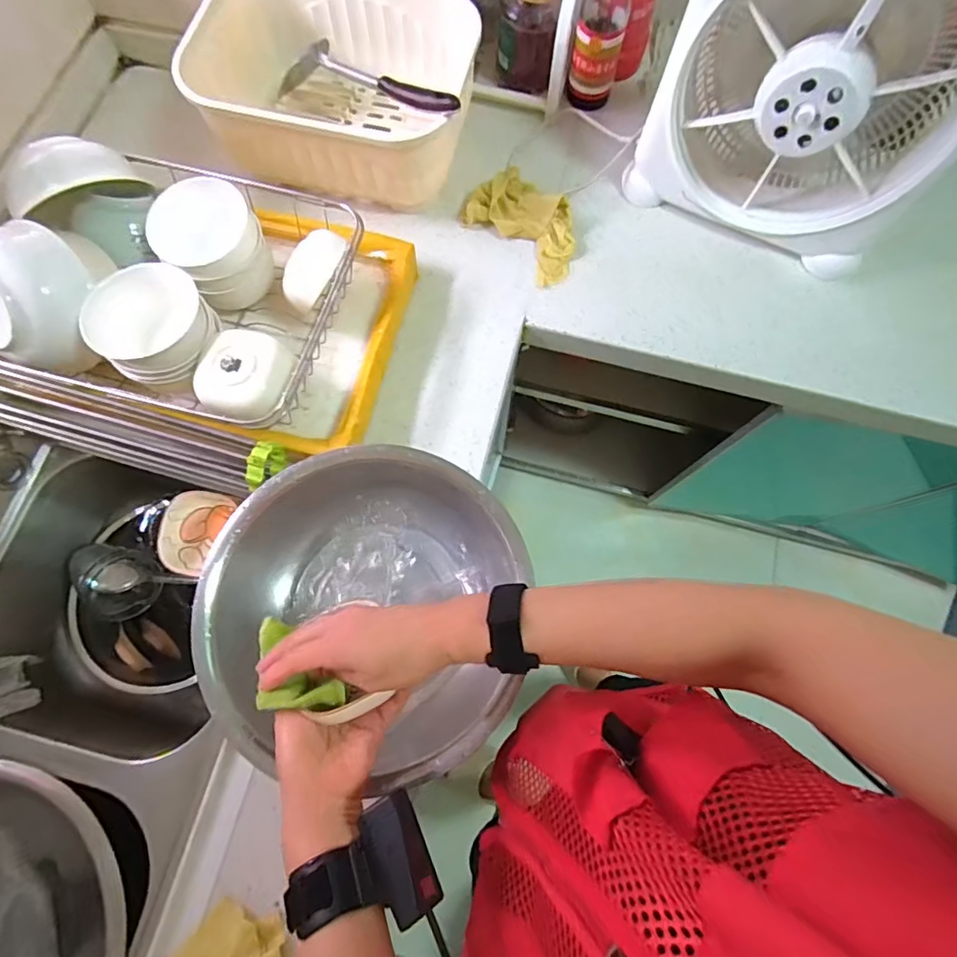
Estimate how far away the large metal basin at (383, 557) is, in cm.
50.1
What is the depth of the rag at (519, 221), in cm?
67.5
